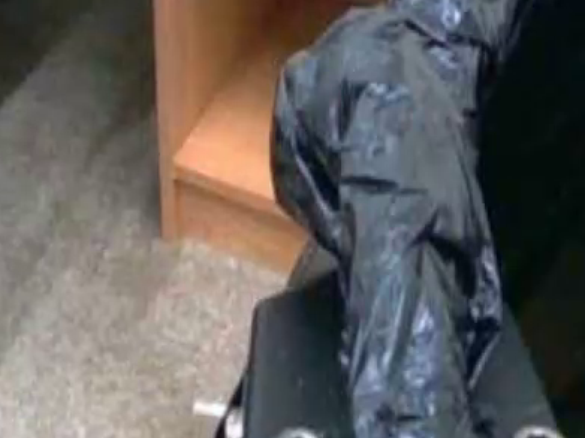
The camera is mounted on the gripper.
Compute the norm of the vector from point (53, 72) to point (228, 239). Use centimeters. Answer in a sentence.
The distance of point (53, 72) from point (228, 239) is about 30.4cm.
Find the depth of point (53, 72). Use centimeters. Answer in a sentence.
The depth of point (53, 72) is 84.5cm.
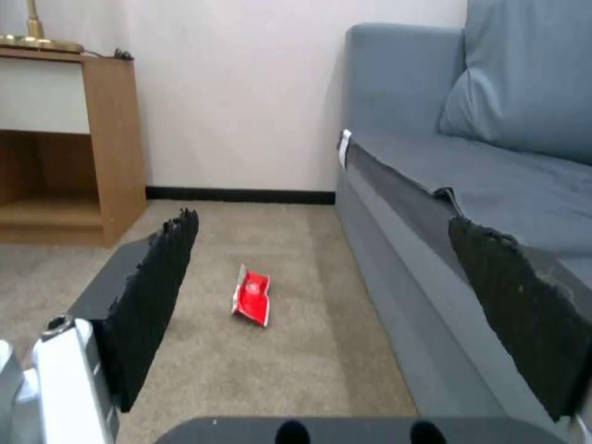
Compute the norm of the vector from point (155, 411) to point (382, 52). Use centimeters. Answer in a sentence.
The distance of point (155, 411) from point (382, 52) is about 110.1cm.
Find the depth of point (155, 411). Use centimeters. Answer in a sentence.
The depth of point (155, 411) is 54.2cm.
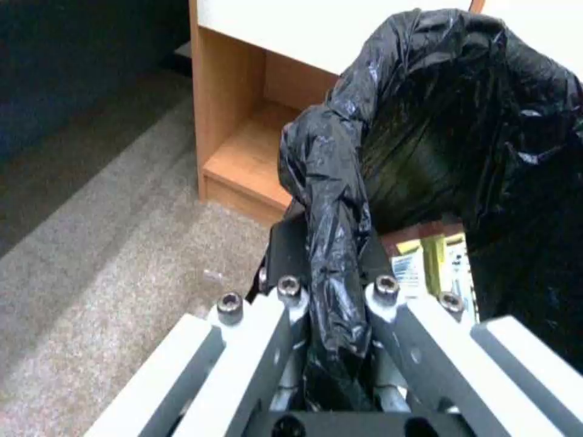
Compute the norm of the vector from point (195, 264) to point (15, 197). Use centimeters. Answer in a sentence.
The distance of point (195, 264) from point (15, 197) is about 38.1cm.
Find the depth of point (119, 198). Use centimeters. Answer in a sentence.
The depth of point (119, 198) is 62.4cm.
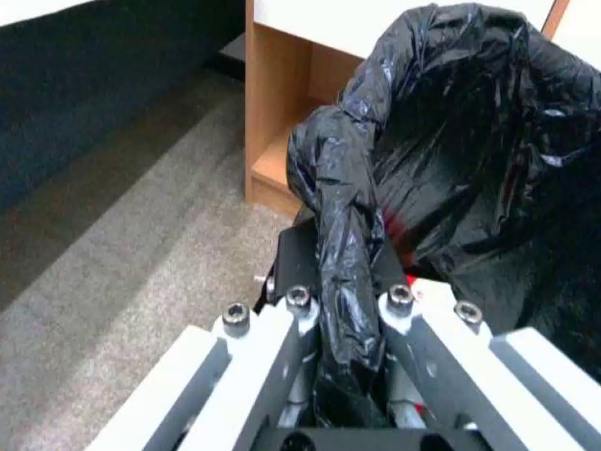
Compute the norm of the vector from point (177, 135) to point (226, 160). Use centimeters. Answer in a sentence.
The distance of point (177, 135) from point (226, 160) is about 14.7cm.
Find the depth of point (2, 155). Use centimeters. Answer in a sentence.
The depth of point (2, 155) is 31.1cm.
